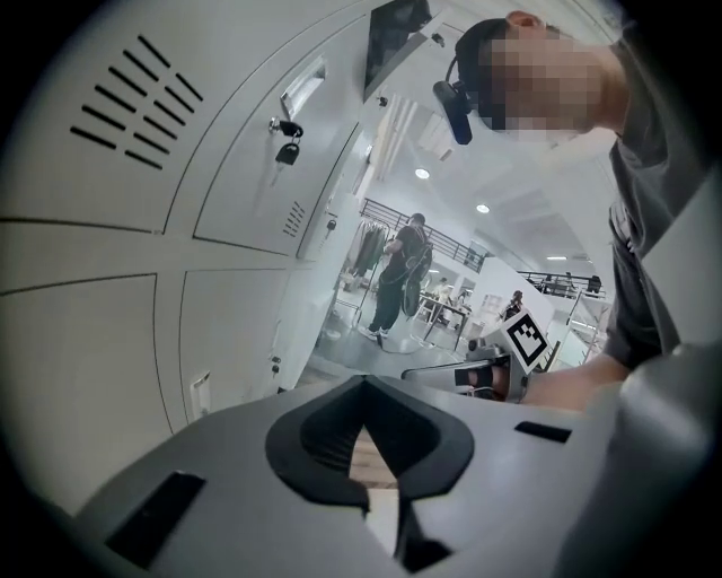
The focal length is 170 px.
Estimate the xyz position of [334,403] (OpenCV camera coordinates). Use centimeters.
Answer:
(-1.1, 5.6, 7.5)

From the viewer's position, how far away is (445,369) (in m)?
0.172

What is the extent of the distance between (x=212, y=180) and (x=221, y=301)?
0.474ft

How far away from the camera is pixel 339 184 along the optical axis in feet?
1.465

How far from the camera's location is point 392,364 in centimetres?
159.2

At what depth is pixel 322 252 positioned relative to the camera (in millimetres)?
678

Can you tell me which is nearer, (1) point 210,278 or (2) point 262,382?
(1) point 210,278

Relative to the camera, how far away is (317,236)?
1.571 feet

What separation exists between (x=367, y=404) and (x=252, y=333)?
0.305 m

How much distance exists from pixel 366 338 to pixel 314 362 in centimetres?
85.6

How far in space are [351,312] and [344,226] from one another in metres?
1.899

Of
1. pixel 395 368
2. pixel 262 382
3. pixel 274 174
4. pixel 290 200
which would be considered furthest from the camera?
pixel 395 368

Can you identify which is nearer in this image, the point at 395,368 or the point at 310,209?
the point at 310,209

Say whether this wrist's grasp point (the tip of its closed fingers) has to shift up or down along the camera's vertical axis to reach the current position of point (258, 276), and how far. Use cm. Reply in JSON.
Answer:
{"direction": "up", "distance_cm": 7.8}

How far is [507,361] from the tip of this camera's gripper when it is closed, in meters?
0.175

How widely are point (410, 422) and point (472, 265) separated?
5133 mm

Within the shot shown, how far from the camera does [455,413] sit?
5.7 cm

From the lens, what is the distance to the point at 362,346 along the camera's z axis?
172.4 centimetres

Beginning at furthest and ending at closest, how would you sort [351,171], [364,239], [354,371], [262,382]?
[364,239], [354,371], [351,171], [262,382]

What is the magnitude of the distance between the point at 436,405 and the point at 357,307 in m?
2.699

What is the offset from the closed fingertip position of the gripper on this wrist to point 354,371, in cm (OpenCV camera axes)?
(-2.7, 57.7, 113.3)

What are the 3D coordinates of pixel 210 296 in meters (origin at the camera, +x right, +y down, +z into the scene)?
(-0.168, 0.007, 0.160)

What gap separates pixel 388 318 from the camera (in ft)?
6.683

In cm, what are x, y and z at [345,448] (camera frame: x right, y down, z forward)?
(-0.7, 9.2, 7.8)

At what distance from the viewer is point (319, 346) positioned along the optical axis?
136.9cm

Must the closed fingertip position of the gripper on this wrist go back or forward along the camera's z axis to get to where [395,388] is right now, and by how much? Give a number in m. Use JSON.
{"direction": "back", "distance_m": 0.024}

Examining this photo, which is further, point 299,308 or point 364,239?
point 364,239
